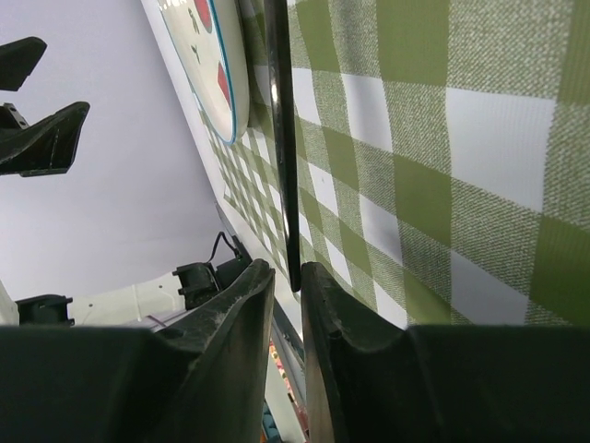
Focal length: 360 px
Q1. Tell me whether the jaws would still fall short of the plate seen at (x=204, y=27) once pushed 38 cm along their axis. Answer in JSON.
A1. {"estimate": false}

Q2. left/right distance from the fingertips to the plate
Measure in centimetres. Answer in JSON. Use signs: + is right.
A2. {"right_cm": -6.2}

